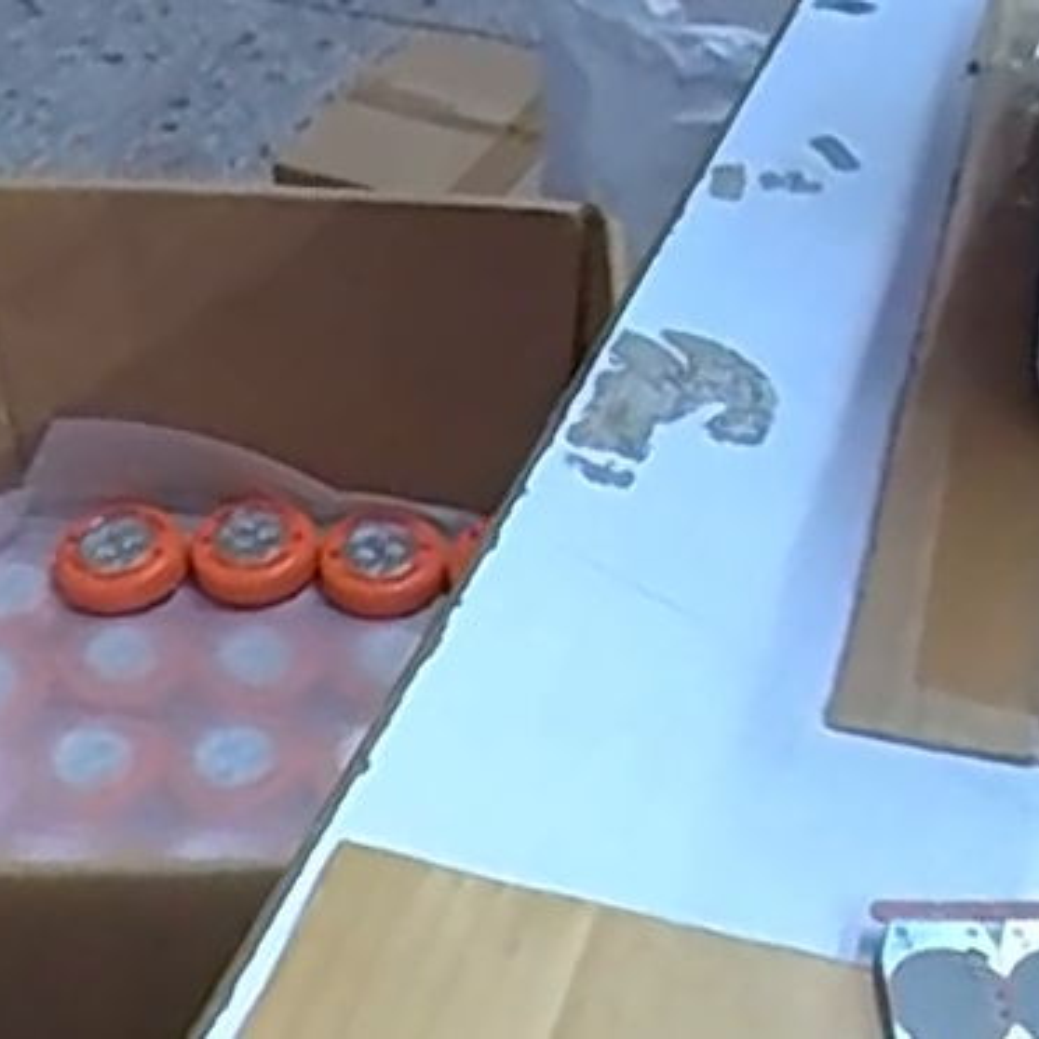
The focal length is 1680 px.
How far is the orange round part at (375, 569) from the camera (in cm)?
93.4
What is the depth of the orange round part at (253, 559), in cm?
93.1
